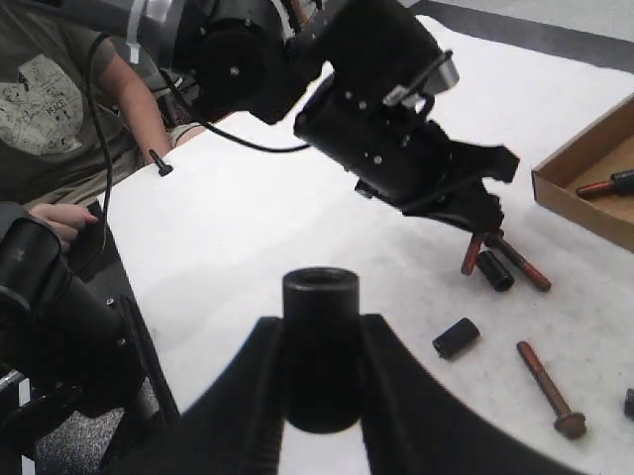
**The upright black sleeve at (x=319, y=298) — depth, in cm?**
around 10.8 cm

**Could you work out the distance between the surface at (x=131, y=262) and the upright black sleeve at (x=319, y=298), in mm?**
around 577 mm

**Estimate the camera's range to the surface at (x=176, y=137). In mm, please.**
around 1188 mm

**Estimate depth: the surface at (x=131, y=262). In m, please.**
around 0.630 m

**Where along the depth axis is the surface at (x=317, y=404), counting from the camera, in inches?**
around 4.3 in

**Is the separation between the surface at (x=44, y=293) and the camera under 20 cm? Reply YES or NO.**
NO

